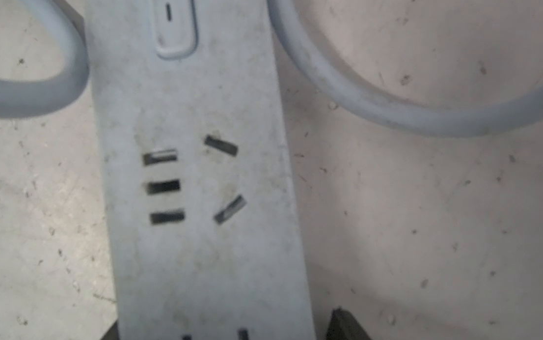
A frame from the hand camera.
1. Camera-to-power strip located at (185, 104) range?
7.6 cm
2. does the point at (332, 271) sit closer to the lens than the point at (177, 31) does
No
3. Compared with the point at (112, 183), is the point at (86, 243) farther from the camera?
Yes
